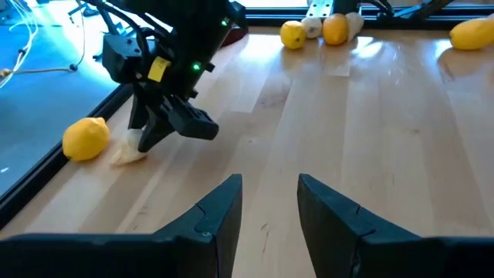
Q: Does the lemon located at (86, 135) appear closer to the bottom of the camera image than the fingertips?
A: no
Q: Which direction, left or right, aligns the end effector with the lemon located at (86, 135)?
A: left
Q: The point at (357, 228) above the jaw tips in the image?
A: no
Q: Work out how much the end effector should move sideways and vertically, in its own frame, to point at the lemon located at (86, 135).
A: left by 237 mm, down by 55 mm
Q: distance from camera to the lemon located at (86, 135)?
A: roughly 346 mm
